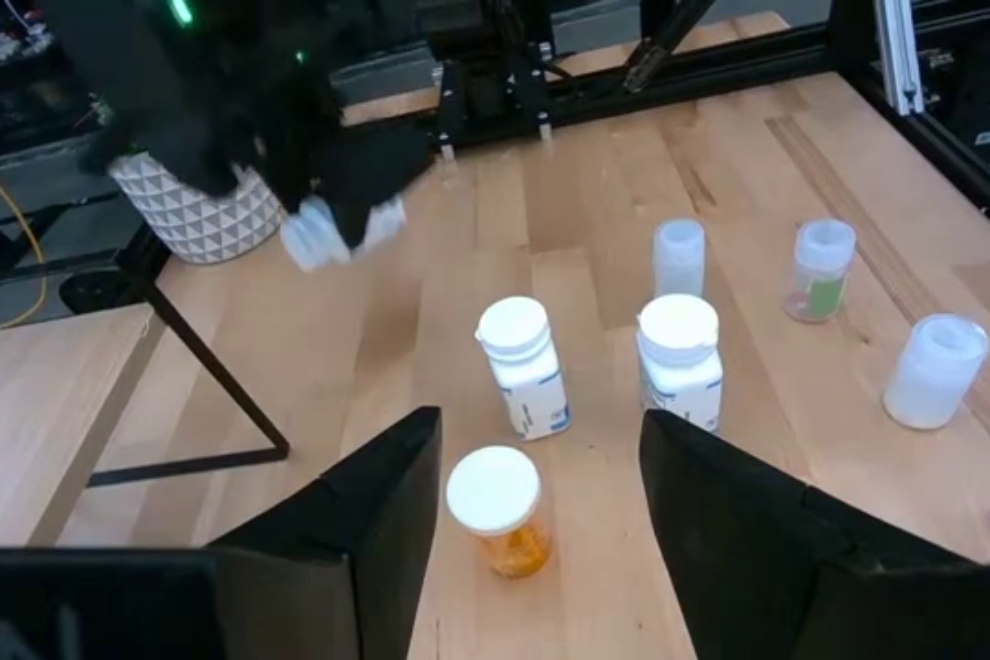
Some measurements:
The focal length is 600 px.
the white cap at (492,488) offset left or right of the fingertips (centimetres; count left as positive) ... +1.0
distance, fingertips to the white bottle at (512,332) (centimetres) ... 21.9
the white cap at (492,488) camera range (centimetres) ... 28.6
the white cap at (492,488) vertical offset from gripper line, end-effector frame (centimetres; use signs: + is down) ... +11.1
